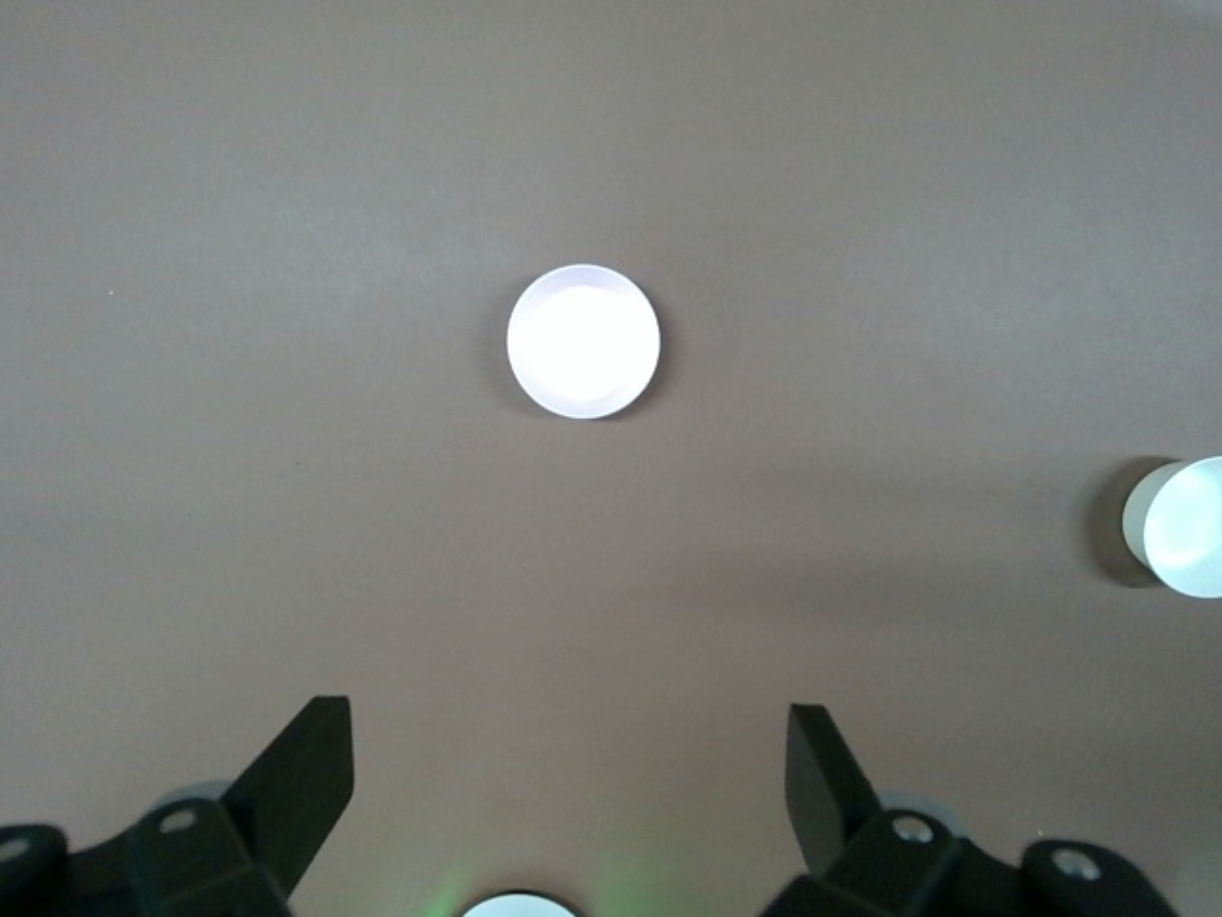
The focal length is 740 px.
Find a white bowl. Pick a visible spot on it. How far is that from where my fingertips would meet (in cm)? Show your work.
Where the fingertips would meet: at (570, 746), depth: about 16.4 cm
White bowl: at (583, 339), depth: about 61.6 cm
Ahead = object depth - fingertip depth = 61.6 - 16.4 = 45.2 cm
Right of the fingertips: about -1.8 cm
Down from the fingertips: about -16.8 cm
Straight-line distance = sqrt(ahead^2 + right^2 + down^2) = sqrt(45.2^2 + (-1.8)^2 + (-16.8)^2) = 48.3 cm
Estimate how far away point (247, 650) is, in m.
0.662
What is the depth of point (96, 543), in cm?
64.8
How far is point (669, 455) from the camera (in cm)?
64.1
